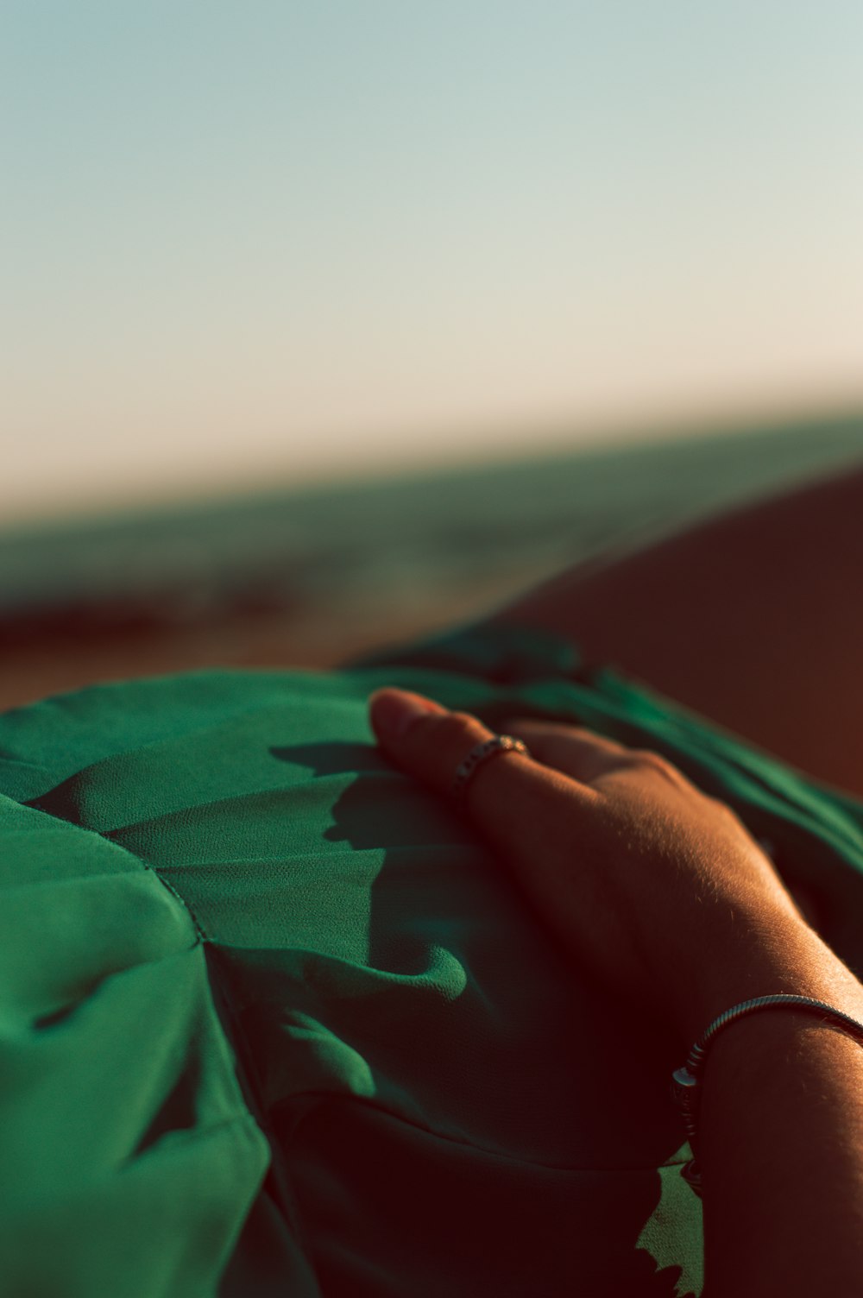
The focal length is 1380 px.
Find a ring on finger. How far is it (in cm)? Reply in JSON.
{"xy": [484, 757], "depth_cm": 36.0}
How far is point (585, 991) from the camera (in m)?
0.32
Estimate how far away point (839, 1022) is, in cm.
27.7
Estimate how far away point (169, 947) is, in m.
0.27
